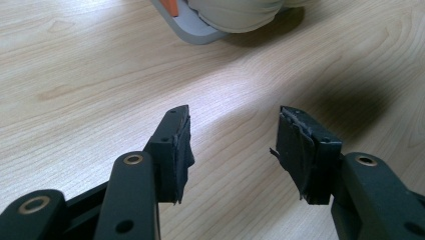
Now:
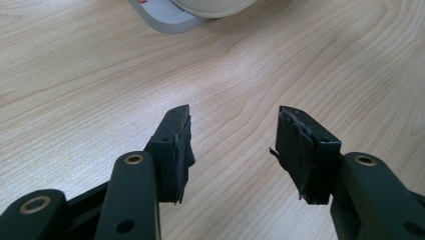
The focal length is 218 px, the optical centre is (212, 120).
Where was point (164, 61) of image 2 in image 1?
[190, 67]
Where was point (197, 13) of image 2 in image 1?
[221, 28]
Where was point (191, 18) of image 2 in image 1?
[215, 32]
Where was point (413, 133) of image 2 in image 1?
[410, 146]
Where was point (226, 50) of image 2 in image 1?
[243, 61]
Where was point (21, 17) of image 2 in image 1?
[74, 24]
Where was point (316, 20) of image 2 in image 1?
[323, 39]
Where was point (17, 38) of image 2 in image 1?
[71, 41]
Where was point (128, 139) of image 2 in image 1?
hidden
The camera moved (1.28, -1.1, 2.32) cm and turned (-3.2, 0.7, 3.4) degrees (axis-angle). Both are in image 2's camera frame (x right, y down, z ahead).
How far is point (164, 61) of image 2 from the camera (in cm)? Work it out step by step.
In image 1: (190, 67)
Lens distortion: small
Corrected for the turn = (190, 67) rotated by (3.2, -0.7, -3.4) degrees = (183, 55)
Parallax in x = 183 - 164 = 19 px
Pixels from centre = 183 - 212 = -29 px
Depth = (focal length · move right - pixels from centre · move ahead) / parallax = (218 · 1.28 - (-29) · 2.32) / 19 = (279.04 - (-67.28)) / 19 = 346.32 / 19 = 18.2 cm
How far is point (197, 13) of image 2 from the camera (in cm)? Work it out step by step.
In image 1: (221, 28)
Lens distortion: small
Corrected for the turn = (221, 28) rotated by (3.2, -0.7, -3.4) degrees = (213, 13)
Parallax in x = 213 - 197 = 16 px
Pixels from centre = 213 - 212 = 1 px
Depth = (focal length · move right - pixels from centre · move ahead) / parallax = (218 · 1.28 - 1 · 2.32) / 16 = (279.04 - 2.32) / 16 = 276.72 / 16 = 17.3 cm
